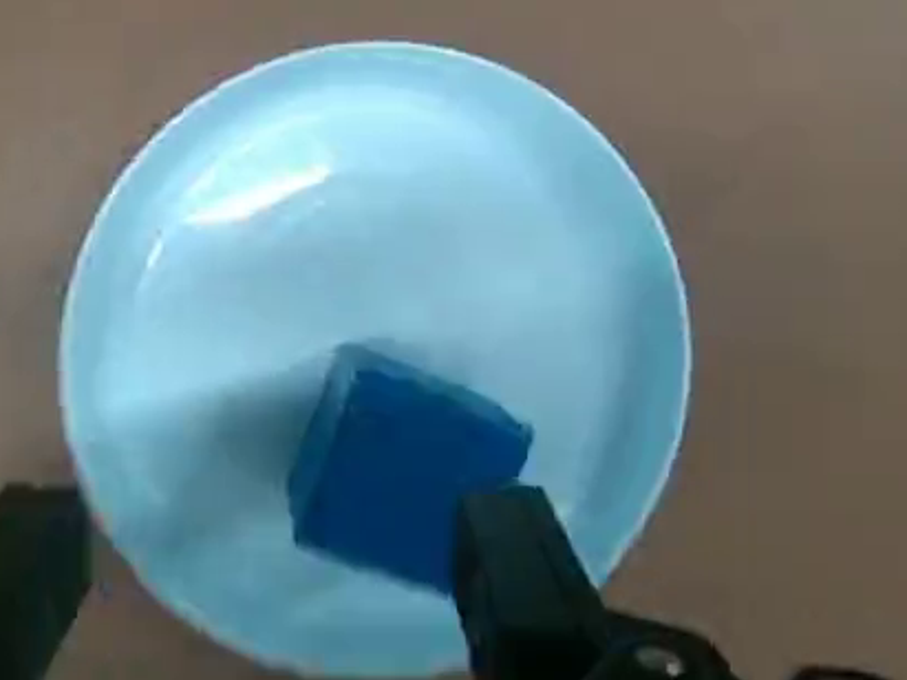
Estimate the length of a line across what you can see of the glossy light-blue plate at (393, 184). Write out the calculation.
Actual span: about 18.8 cm
Edges: (102, 522), (645, 192)
Apparent span = sqrt((645 - 102)^2 + (522 - 192)^2) = 635 px
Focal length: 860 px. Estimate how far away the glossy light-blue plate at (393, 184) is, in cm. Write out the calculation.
Distance = focal length * actual span / apparent span = 860 * 18.8 / 635 = 25.5 cm
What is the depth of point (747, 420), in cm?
28.2
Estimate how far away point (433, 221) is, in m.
0.267
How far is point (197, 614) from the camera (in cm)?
24.3
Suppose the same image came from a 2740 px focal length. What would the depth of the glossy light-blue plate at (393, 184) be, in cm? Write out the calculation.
Distance = focal length * actual span / apparent span = 2740 * 18.8 / 635 = 81.1 cm
